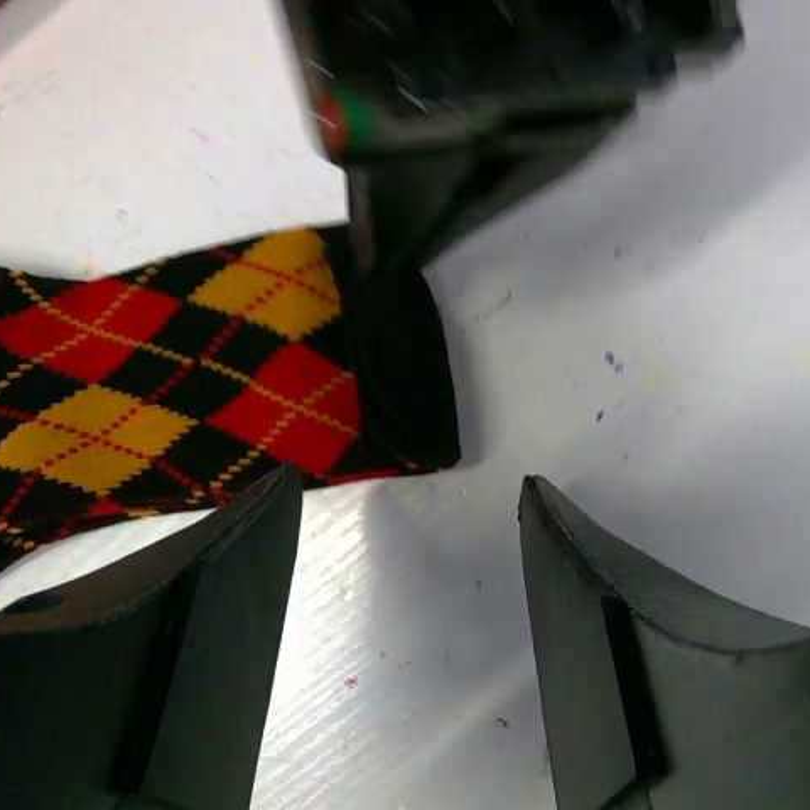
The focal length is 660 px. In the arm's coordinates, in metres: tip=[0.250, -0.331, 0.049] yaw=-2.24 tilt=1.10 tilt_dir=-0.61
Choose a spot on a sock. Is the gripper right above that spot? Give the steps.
Sock: pixel (70, 405)
Where the gripper would land: (434, 502)
Error right in the image ~ -0.107 m
Error up in the image ~ 0.027 m
Image right, in the arm's axes = (cos(yaw), sin(yaw)) = (cos(-2.24), sin(-2.24)) = (-0.620, -0.784)
Image up, in the arm's axes = (-sin(yaw), cos(yaw)) = (0.784, -0.620)
Move = error right * image right + error up * image up = -0.107 * (-0.620, -0.784) + 0.027 * (0.784, -0.620) = (0.088, 0.067) m
New position = tip + move = (0.250, -0.331) + (0.088, 0.067) = (0.338, -0.264) m
Distance to move = sqrt(0.088**2 + 0.067**2) = 0.111 m
Lined up (within 0.02 m)? 0.111 >= 0.02, so no
